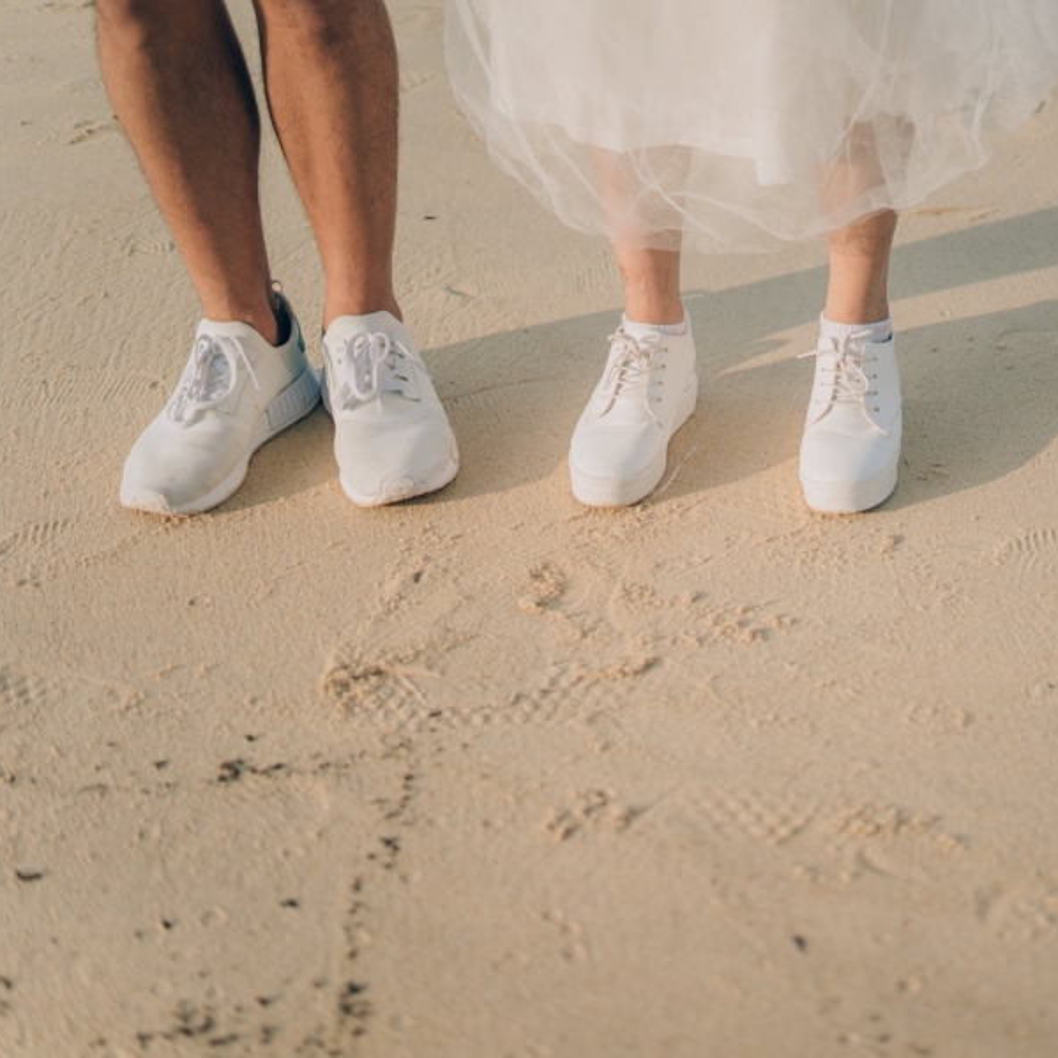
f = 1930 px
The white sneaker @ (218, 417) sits 169 cm from the camera.
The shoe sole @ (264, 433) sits 174 cm from the camera.
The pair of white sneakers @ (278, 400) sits 176 cm from the camera.
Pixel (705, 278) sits 202 cm from the camera.
